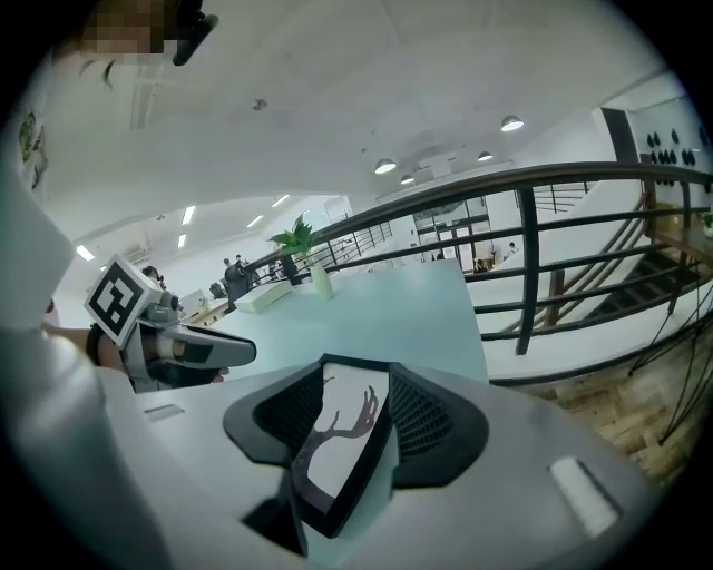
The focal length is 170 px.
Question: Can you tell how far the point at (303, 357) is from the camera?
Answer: Close to 31.0 centimeters.

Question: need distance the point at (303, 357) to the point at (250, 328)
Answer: About 37.7 centimeters.

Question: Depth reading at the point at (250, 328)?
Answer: It's 55.4 centimeters away.

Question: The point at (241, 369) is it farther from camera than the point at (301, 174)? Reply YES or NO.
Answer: NO.

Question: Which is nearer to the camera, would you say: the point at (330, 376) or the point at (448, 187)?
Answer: Looks like the point at (330, 376).

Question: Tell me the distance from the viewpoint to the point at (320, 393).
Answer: The camera is 8.8 centimeters from the point at (320, 393).

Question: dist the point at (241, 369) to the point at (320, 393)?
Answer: About 36.6 centimeters apart.

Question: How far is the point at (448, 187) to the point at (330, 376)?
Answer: About 72.0 centimeters, straight-line.

